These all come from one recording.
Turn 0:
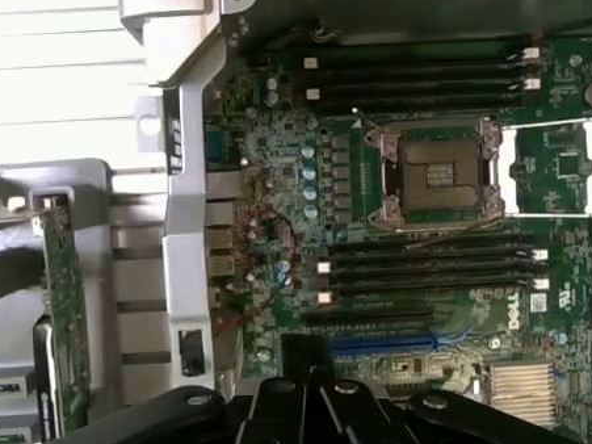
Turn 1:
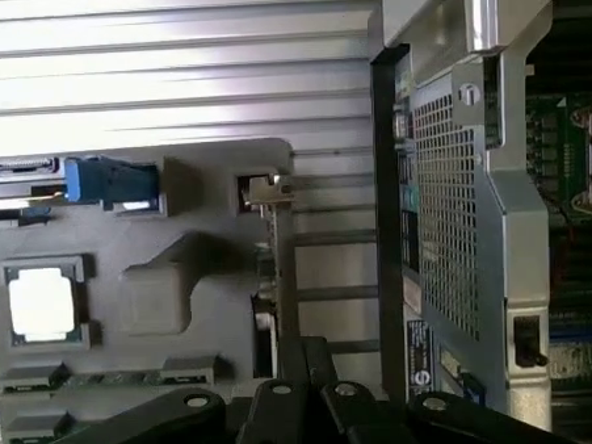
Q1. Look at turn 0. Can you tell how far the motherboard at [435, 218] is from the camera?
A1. about 36.5 cm

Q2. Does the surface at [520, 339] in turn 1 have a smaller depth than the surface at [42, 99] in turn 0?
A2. yes

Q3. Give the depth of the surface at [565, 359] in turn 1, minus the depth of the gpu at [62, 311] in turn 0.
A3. 5.8 cm

